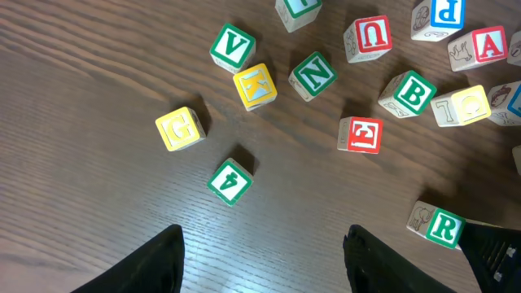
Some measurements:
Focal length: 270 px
After rotating the photo 90 degrees clockwise, is the yellow cube seen at (x=254, y=82) higher or lower than the yellow block seen at (x=469, y=98)?
1. higher
2. lower
-> 1
Would sliding the green-edged block seen at (x=230, y=182) leftward in the image start closing the horizontal gap to the yellow block seen at (x=469, y=98)?
1. yes
2. no
-> 2
After a quarter turn clockwise of the image, which of the green-edged block seen at (x=230, y=182) or the yellow block seen at (x=469, y=98) lies closer to the right edge?
1. the yellow block
2. the green-edged block
-> 1
